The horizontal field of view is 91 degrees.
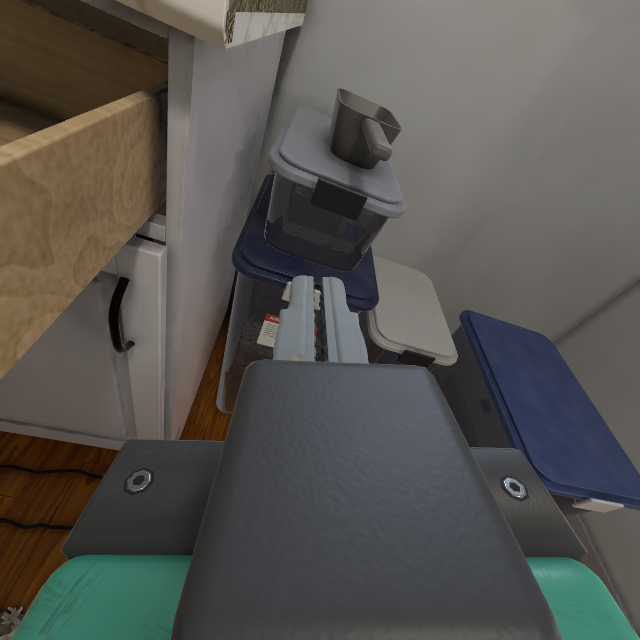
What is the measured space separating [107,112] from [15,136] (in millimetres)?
199

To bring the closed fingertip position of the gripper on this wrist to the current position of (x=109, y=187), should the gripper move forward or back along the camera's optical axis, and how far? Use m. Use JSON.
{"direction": "forward", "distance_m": 0.055}

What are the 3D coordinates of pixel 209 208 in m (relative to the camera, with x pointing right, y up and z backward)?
(-0.149, 0.150, -0.420)

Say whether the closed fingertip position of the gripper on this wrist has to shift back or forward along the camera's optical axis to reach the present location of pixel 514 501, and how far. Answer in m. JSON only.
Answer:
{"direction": "back", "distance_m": 0.113}

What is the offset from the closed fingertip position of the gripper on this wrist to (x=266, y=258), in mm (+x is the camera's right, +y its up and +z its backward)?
(-93, 93, -386)

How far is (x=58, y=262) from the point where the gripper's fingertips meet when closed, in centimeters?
16.2

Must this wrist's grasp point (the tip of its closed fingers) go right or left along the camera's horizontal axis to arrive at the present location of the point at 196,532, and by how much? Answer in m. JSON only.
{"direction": "left", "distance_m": 0.017}

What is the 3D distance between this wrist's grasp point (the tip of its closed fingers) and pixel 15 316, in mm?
164

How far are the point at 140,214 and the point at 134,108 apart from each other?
0.088m

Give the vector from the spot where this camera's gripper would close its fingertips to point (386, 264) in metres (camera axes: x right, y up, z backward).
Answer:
(0.201, 0.150, -0.766)

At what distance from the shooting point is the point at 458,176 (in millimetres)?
850

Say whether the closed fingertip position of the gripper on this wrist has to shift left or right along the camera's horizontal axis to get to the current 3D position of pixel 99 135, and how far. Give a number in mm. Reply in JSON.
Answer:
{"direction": "left", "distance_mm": 137}

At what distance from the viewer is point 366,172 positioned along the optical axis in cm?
54.3

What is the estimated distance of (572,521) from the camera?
1047 mm

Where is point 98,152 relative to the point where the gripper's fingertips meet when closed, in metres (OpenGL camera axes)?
(-0.140, 0.091, -0.032)

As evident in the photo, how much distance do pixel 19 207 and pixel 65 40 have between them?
0.295m

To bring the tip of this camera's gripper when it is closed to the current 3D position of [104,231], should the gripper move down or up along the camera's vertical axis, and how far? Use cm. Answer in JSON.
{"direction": "up", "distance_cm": 5.0}

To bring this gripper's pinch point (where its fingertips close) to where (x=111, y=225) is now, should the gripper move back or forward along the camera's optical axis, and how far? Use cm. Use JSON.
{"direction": "forward", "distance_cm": 7.3}

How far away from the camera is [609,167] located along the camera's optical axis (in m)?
0.821

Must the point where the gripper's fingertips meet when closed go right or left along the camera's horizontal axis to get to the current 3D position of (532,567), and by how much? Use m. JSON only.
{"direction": "right", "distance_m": 0.033}
